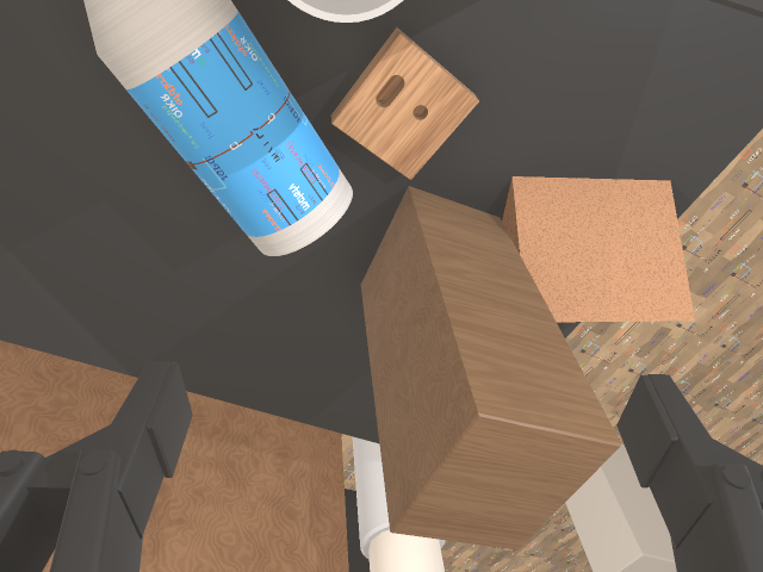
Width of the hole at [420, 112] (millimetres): 9
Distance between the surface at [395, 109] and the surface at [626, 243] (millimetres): 172
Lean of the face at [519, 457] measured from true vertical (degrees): 90
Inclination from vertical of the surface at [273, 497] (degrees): 0
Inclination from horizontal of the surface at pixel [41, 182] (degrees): 0
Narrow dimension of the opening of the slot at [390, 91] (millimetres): 9
